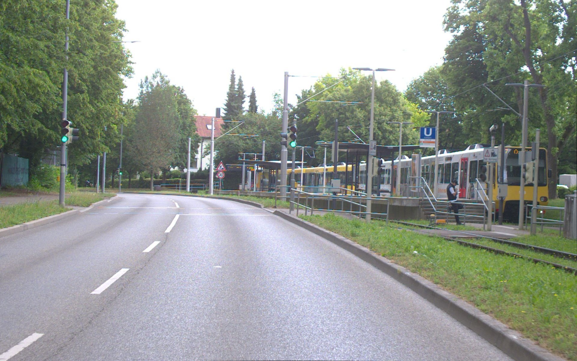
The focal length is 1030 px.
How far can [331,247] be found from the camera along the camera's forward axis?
768 inches

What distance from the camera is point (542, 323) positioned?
902cm

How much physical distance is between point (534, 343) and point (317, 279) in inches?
233

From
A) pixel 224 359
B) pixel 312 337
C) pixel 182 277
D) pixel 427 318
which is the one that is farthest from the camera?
pixel 182 277

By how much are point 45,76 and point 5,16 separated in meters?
2.28

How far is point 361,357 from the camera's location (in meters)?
8.29

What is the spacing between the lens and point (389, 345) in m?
8.88

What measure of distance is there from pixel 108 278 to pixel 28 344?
5.19 metres

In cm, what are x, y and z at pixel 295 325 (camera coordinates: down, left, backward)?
(142, -8, -993)

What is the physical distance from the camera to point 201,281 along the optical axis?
13.8 m

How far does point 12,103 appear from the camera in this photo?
31.2m

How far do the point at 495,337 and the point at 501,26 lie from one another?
6123 centimetres

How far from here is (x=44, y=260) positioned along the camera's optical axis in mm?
16359

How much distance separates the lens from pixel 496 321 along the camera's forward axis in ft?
31.2

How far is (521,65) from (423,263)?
52.2m

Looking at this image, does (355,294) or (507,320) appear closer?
(507,320)

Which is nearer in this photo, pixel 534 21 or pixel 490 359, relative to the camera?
pixel 490 359

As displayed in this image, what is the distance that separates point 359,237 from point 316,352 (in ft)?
37.5

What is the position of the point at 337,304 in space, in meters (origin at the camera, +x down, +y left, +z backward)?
(1.45, -0.58, -11.71)

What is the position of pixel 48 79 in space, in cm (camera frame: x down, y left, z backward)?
(-284, 703, -3036)

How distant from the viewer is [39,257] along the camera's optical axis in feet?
55.5

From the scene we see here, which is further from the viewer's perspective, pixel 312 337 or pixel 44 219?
pixel 44 219

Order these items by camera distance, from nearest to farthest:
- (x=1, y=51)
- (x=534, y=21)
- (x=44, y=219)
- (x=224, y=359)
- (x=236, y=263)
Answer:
(x=224, y=359), (x=236, y=263), (x=44, y=219), (x=1, y=51), (x=534, y=21)
